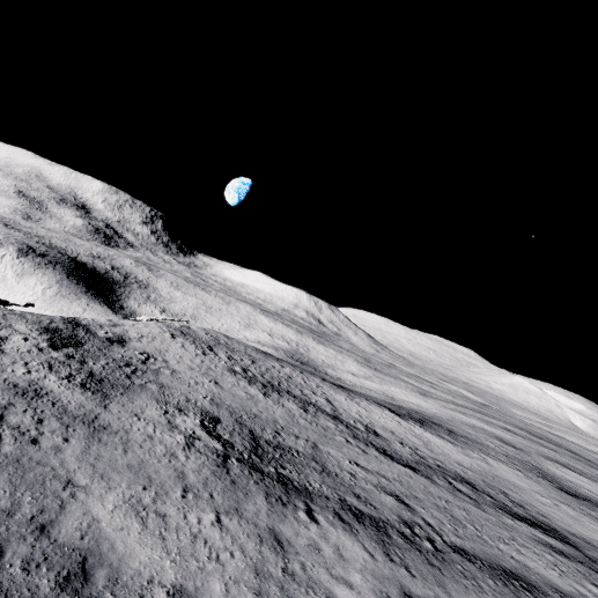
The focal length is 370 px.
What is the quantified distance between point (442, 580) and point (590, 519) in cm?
2897

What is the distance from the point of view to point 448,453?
3656 cm

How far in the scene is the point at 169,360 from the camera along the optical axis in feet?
100

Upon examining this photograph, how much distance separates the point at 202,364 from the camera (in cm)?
3334

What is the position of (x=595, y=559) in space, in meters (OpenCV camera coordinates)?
(17.65, 15.62, 21.94)

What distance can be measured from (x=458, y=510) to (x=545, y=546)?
5010 millimetres

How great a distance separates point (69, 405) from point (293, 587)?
1237cm

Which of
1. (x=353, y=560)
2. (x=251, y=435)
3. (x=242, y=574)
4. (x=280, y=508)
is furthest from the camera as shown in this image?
(x=251, y=435)

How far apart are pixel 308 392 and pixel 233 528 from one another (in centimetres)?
2773

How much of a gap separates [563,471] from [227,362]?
52910 mm

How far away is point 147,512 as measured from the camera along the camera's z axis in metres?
11.0

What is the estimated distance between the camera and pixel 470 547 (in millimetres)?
16762

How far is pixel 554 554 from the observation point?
2000cm

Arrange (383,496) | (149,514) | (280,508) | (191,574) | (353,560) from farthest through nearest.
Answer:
(383,496), (280,508), (353,560), (149,514), (191,574)

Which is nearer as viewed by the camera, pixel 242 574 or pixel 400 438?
pixel 242 574

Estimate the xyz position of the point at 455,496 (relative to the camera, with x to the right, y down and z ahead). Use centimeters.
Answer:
(1013, 1294, 2389)

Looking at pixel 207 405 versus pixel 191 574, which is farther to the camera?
pixel 207 405

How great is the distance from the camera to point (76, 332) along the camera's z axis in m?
28.2

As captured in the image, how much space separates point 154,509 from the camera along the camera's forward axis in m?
11.2

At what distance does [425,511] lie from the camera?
1914 centimetres

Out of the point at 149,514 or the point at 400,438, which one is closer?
the point at 149,514

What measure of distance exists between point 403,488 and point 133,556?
54.9 feet

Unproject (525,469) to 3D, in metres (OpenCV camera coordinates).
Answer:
(27.47, 20.82, 44.69)
